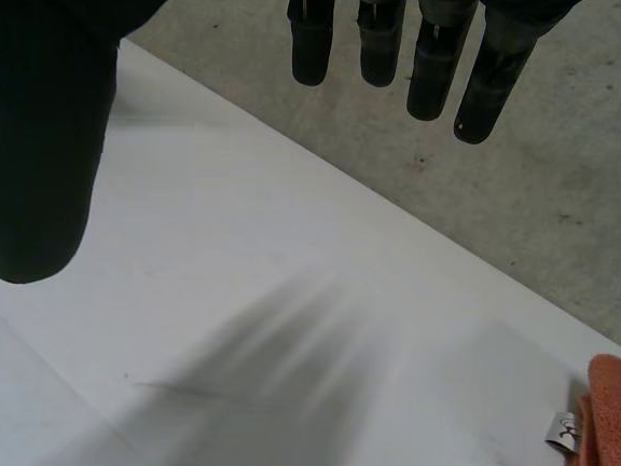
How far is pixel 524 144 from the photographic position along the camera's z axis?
1.878 feet

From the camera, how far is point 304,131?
0.702 m

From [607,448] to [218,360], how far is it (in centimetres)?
24.0

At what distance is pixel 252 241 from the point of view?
0.362 m

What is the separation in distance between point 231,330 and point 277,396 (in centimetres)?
5.0

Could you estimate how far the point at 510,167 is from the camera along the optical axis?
23.06 inches

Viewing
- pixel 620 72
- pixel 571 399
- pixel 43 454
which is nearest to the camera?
pixel 43 454

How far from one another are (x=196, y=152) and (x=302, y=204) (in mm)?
131

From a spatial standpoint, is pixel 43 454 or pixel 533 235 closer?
pixel 43 454

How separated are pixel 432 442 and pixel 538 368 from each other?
0.201 meters

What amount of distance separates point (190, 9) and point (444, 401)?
74.2 cm

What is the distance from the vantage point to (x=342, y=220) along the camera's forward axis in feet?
1.634

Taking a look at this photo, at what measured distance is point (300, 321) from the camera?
11.75 inches

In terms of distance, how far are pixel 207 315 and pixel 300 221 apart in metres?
0.197

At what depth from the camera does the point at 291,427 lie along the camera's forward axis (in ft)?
0.723

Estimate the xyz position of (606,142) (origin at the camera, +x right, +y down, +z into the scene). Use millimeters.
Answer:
(365, -111, 534)

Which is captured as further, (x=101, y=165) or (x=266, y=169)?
(x=266, y=169)

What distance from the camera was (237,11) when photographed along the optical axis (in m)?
0.702

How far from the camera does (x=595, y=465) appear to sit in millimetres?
267

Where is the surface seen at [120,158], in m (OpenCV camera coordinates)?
(-0.174, -0.068, 0.380)

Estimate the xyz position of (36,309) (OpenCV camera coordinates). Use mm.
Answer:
(-140, 39, 210)

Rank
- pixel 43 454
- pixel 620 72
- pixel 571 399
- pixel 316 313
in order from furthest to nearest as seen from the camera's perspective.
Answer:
pixel 620 72, pixel 571 399, pixel 316 313, pixel 43 454
